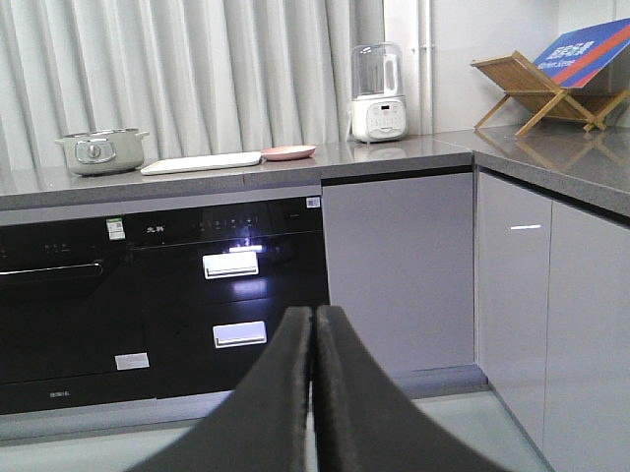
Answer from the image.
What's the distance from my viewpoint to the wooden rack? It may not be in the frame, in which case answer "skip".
Depth: 169 centimetres.
